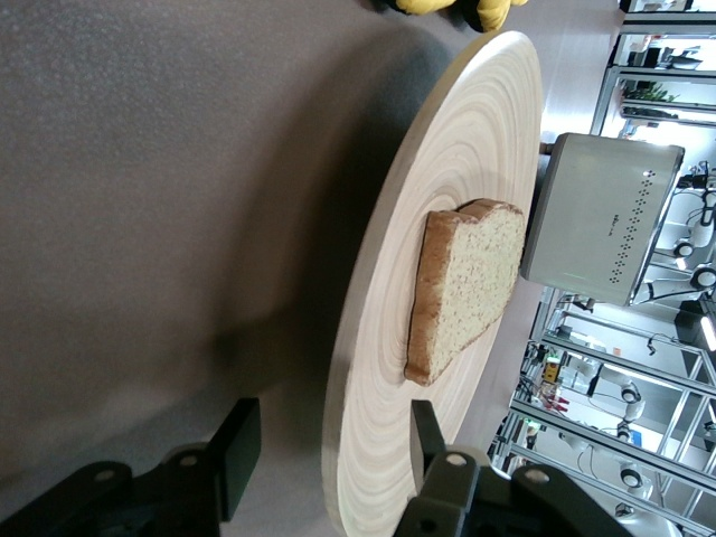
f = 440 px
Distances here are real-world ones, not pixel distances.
the spot at (55, 395) → the spot at (45, 203) length	4.9 cm.
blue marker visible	NO.
lens-to-spot at (139, 166) distance	11.1 cm.
3D distance between the toast at pixel (464, 281) and the spot at (239, 170)	19.1 cm.
